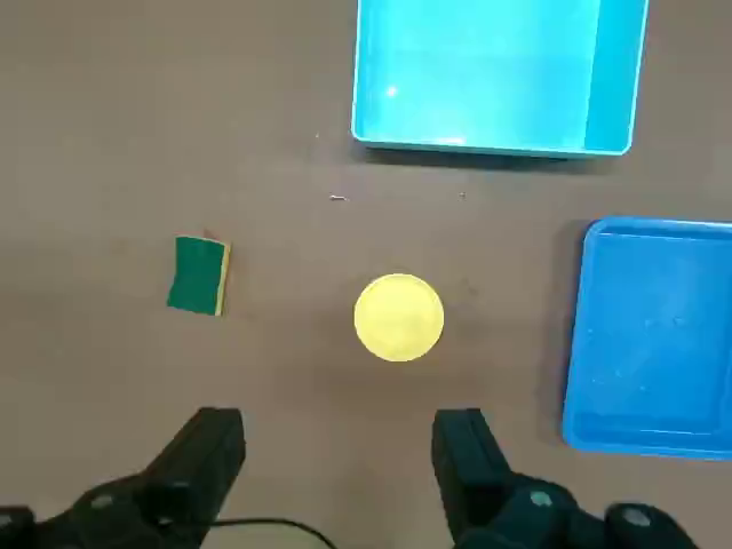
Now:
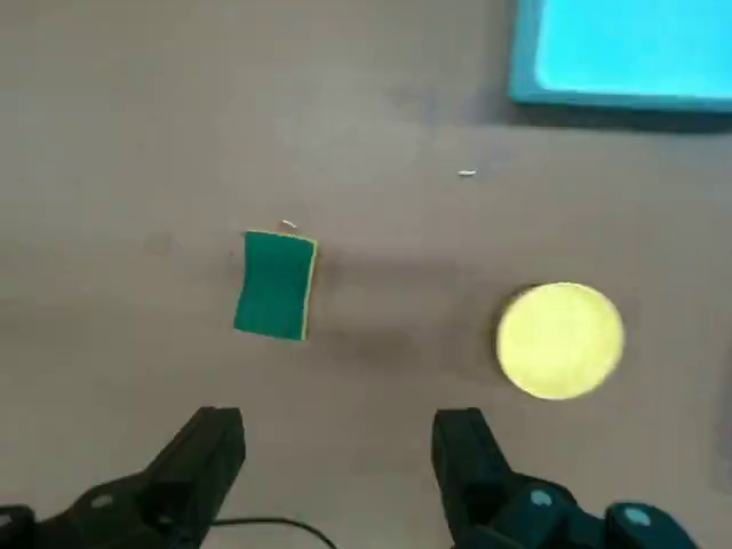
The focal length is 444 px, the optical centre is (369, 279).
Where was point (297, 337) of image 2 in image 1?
[213, 313]
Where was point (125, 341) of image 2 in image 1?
[90, 315]
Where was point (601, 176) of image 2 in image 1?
[429, 200]
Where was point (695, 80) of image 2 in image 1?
[485, 135]
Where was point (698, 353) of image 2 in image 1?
[512, 332]
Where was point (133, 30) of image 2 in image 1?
[105, 98]
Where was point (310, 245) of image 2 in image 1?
[222, 247]
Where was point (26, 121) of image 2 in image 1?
[29, 157]
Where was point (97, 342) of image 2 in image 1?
[70, 316]
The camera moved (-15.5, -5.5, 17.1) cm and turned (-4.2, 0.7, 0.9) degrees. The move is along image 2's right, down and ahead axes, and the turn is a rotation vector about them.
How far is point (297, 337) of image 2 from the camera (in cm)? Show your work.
Same point in image 1: (213, 313)
Lens distortion: small
Without the rotation = (213, 313) rotated by (4.2, -0.7, -0.9) degrees = (208, 283)
Parallax in x = 208 - 297 = -89 px
Pixels from centre = 208 - 369 = -161 px
Depth = (focal length * move right - pixels from centre * move ahead) / parallax = (444 * (-15.5) - (-161) * 17.1) / (-89) = (-6882 - (-2753.1)) / (-89) = -4128.9 / (-89) = 46.4 cm
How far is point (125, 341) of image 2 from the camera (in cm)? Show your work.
Same point in image 1: (90, 315)
Lens distortion: small
Without the rotation = (90, 315) rotated by (4.2, -0.7, -0.9) degrees = (84, 287)
Parallax in y = 287 - 341 = -54 px
Pixels from centre = 287 - 279 = 8 px
Depth = (focal length * move down - pixels from centre * move ahead) / parallax = (444 * (-5.5) - 8 * 17.1) / (-54) = (-2442 - 136.8) / (-54) = -2578.8 / (-54) = 47.8 cm
